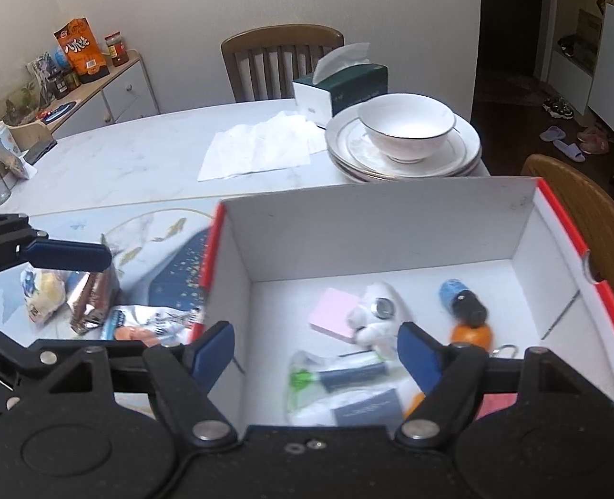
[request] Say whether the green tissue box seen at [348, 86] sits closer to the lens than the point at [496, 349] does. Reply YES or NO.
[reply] NO
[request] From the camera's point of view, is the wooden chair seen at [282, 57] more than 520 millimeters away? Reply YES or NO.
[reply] YES
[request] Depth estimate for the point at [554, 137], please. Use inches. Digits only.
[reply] 70.2
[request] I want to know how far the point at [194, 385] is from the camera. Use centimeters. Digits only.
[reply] 7.3
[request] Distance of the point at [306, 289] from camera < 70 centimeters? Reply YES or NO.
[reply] YES
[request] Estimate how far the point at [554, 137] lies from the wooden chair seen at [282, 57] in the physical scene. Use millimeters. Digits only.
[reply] 1755
